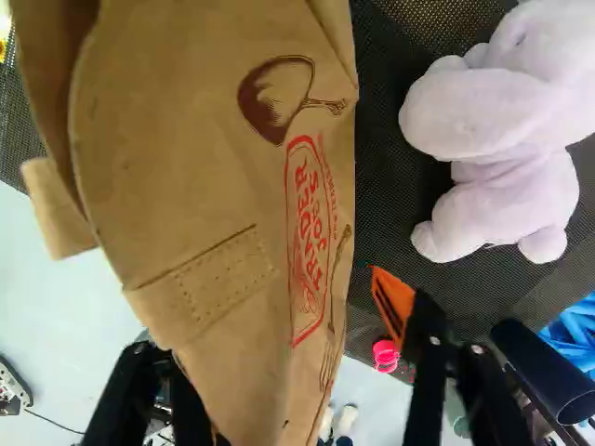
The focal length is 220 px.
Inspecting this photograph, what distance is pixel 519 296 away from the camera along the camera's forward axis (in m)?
0.448

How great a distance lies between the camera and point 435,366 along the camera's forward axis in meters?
0.106

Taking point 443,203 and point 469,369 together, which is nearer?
point 469,369

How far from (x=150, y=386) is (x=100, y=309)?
164.4 centimetres

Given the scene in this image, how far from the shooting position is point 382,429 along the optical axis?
166.7 centimetres

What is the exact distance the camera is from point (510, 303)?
1.489 ft

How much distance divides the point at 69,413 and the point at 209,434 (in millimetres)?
2690

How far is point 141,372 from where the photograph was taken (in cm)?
9.9

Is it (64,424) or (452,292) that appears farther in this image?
(64,424)

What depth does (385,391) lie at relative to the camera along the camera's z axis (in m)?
1.505

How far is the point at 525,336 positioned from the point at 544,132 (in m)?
0.436

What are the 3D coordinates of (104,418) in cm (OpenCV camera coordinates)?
(-7.7, 7.1, 8.1)

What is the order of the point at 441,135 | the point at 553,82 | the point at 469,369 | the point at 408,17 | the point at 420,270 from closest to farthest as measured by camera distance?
the point at 469,369 < the point at 553,82 < the point at 441,135 < the point at 408,17 < the point at 420,270

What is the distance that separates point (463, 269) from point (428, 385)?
16.30 inches

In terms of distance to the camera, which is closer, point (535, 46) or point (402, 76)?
point (535, 46)

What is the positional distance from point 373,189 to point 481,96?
0.192 meters

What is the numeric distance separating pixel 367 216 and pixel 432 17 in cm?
28.2

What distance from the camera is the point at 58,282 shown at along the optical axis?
118.2 centimetres

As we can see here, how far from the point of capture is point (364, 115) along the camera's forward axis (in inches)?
12.90

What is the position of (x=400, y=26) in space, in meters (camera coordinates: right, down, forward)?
(0.123, -0.271, 0.286)

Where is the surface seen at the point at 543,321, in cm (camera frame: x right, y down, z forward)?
(51.4, 19.3, 46.8)

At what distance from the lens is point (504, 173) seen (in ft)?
0.779

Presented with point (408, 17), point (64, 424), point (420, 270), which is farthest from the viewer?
point (64, 424)
